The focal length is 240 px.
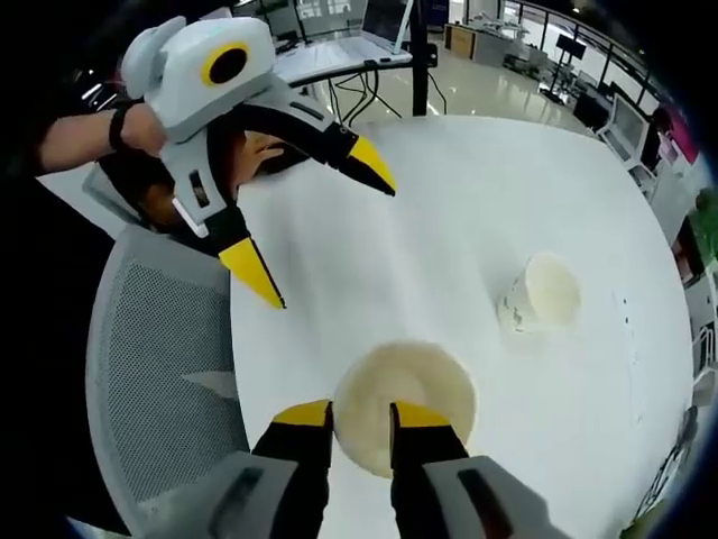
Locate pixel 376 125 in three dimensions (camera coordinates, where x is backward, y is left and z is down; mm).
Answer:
(-386, -31, -319)

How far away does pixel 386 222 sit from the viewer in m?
0.295

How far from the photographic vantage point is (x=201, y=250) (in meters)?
0.281

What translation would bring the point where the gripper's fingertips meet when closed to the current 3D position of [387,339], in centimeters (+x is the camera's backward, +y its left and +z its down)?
(-11.5, -1.7, 0.0)

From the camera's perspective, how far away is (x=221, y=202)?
11.1 cm

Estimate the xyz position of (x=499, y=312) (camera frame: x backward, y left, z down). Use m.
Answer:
(-0.232, -0.156, 0.029)

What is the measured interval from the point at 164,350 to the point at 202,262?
0.136 meters

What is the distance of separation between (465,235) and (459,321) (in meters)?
0.114

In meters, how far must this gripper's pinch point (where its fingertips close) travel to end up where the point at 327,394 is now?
0.125

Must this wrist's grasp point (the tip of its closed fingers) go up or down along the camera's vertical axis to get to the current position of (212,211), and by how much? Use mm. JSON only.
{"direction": "up", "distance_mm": 98}

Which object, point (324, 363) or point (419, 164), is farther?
point (419, 164)

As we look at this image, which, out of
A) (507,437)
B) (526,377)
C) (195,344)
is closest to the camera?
(507,437)

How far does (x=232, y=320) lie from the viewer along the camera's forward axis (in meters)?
0.269

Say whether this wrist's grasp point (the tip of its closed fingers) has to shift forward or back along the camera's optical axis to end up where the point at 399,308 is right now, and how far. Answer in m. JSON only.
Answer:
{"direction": "forward", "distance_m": 0.126}

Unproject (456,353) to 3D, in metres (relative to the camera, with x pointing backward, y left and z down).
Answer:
(-0.230, -0.101, 0.070)

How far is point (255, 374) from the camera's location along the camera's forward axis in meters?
0.242

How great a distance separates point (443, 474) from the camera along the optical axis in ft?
0.160

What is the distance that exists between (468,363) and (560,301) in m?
0.116

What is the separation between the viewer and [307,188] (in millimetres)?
335

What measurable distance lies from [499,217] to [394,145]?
21.5cm

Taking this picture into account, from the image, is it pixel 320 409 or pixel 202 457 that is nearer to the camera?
pixel 320 409

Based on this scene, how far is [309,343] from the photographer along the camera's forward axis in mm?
250

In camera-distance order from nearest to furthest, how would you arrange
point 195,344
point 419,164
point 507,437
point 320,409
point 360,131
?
point 320,409 < point 507,437 < point 195,344 < point 419,164 < point 360,131

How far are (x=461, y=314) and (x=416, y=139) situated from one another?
31.9cm

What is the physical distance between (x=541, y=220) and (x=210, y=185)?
0.407m

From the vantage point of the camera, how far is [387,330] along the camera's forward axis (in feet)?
0.808
